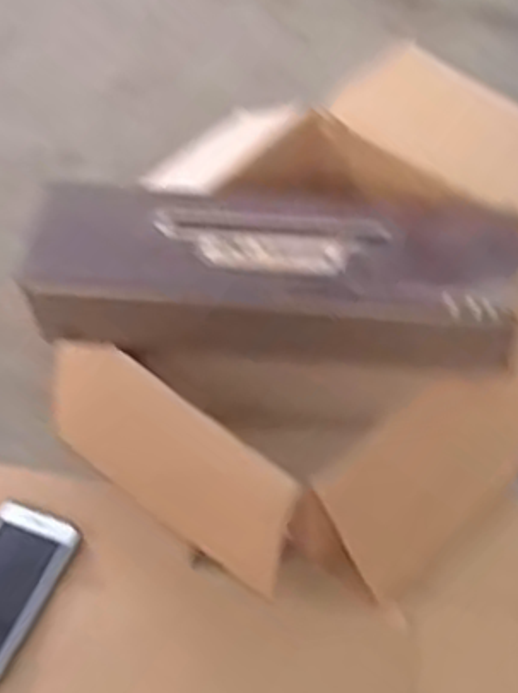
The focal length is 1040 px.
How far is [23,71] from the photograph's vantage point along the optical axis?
124.6 cm

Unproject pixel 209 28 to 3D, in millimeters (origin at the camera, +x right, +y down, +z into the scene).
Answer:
(-59, -387, 1302)

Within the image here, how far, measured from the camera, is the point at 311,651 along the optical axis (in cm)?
81.0

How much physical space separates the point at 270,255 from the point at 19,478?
321mm

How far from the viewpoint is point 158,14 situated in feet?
4.288

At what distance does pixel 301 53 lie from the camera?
1.292m

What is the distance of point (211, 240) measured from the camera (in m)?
0.804

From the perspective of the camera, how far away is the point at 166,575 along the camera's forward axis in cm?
87.2

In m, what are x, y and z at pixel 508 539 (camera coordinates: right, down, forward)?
(0.211, 0.163, 0.856)

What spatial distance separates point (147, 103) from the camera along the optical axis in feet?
4.136

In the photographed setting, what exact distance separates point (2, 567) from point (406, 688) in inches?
13.91

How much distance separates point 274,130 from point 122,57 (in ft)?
1.175

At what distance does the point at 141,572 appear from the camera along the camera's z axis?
0.878 metres

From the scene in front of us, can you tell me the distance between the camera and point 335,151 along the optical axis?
98.1cm

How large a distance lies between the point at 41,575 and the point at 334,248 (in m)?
0.370

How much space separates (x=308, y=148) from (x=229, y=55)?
35.7 cm

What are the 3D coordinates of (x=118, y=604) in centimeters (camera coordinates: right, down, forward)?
(-11.7, 21.7, 86.3)

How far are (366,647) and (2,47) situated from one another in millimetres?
829
